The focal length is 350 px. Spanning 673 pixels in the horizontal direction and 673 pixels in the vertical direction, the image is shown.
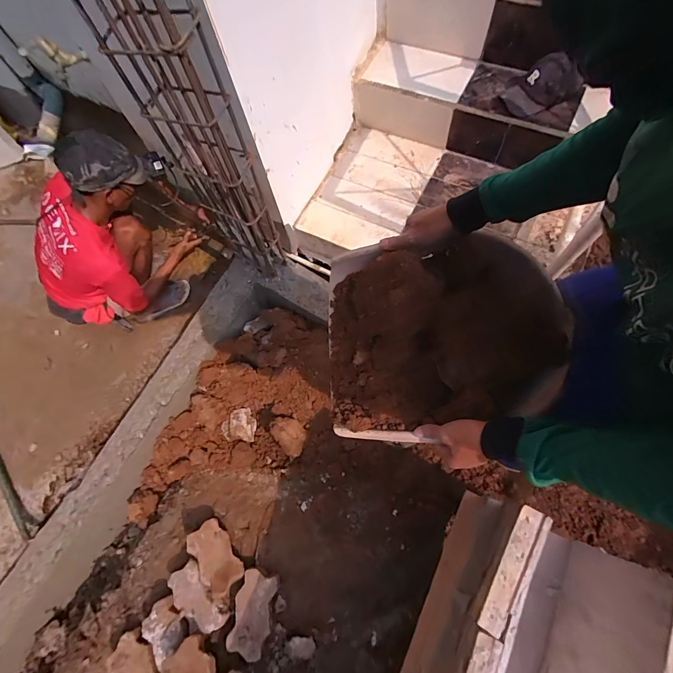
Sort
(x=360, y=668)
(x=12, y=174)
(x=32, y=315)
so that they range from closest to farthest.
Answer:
(x=360, y=668)
(x=32, y=315)
(x=12, y=174)

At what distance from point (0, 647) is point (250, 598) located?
2.861ft

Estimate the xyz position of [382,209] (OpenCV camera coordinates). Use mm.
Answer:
(185, -513, 1427)

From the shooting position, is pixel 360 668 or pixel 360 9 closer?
pixel 360 668

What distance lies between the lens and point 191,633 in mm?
1059

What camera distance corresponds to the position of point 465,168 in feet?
4.780

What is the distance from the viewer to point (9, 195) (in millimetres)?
1837

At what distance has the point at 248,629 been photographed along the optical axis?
40.74 inches

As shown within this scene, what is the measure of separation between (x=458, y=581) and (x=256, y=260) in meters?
1.256

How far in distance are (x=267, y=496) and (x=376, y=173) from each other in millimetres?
1356

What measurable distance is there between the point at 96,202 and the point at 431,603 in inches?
55.87

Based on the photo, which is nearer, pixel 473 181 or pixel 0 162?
pixel 473 181

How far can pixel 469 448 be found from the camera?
49.0cm

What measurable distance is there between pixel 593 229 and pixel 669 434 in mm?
772

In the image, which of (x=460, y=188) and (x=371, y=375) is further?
(x=460, y=188)

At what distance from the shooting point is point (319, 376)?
1.382 metres

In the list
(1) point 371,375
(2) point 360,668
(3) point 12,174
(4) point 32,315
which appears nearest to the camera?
(1) point 371,375

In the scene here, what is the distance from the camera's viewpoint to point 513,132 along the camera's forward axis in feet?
4.261

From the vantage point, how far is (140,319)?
5.149 ft

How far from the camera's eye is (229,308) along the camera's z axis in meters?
1.502

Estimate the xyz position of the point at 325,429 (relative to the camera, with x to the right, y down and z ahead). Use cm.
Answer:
(-4.1, 35.8, 134.9)

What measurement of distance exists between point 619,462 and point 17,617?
182.4cm

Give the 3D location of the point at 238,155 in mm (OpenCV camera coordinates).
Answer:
(-284, -524, 1018)
